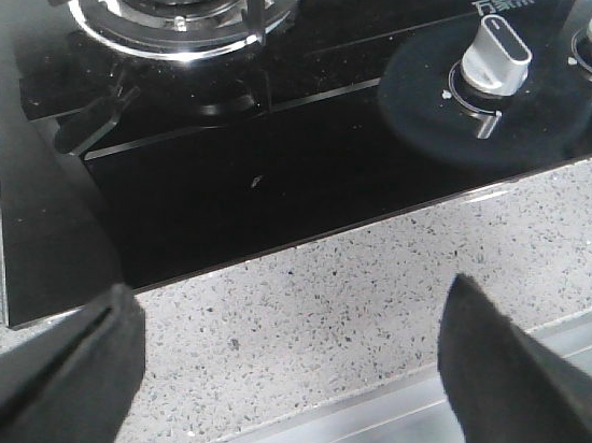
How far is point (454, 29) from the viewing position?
374 millimetres

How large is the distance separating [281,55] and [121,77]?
11.0cm

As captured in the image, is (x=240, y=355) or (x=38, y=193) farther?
(x=38, y=193)

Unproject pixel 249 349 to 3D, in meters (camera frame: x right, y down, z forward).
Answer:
(-0.024, 0.066, 0.273)

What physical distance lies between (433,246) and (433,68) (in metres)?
0.133

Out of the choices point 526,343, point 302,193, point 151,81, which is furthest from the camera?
point 151,81

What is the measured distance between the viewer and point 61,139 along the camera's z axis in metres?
0.334

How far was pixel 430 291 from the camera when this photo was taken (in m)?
0.287

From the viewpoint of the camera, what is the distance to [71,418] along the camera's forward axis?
0.267ft

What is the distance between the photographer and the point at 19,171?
32.3cm

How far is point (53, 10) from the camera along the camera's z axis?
0.390 m

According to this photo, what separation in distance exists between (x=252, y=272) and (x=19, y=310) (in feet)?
0.401

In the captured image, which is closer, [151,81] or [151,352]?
[151,352]

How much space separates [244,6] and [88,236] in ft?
0.625

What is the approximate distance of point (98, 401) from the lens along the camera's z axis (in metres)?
0.090

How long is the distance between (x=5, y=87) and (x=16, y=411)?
346 mm

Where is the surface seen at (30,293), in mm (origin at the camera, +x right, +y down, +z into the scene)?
(-141, 38, 287)

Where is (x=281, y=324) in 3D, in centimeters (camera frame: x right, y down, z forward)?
(-0.8, 5.4, 27.9)

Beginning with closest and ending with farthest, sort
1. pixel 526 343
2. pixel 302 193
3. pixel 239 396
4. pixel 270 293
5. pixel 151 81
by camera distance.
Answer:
1. pixel 526 343
2. pixel 239 396
3. pixel 270 293
4. pixel 302 193
5. pixel 151 81

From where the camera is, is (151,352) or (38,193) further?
(38,193)

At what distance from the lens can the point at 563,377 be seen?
0.078 m

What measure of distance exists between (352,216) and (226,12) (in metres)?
0.177

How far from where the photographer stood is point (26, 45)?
373 millimetres
